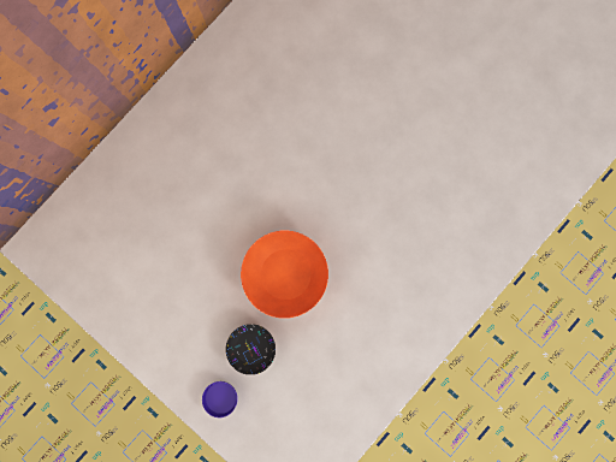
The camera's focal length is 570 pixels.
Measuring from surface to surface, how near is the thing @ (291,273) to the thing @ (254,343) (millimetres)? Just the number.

31

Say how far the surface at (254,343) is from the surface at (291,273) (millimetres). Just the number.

150

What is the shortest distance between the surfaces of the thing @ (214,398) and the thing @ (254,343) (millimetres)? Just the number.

30

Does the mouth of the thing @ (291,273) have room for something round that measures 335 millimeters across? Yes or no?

no

